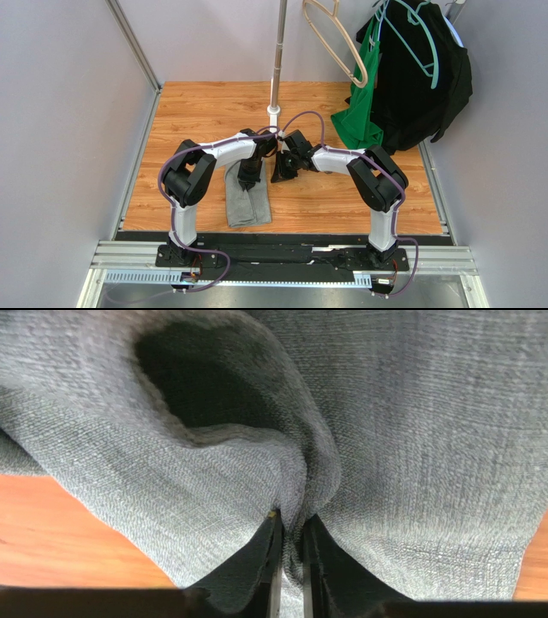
Side of the napkin seen at (427, 416) with respect to the end effector: left or right? Right.
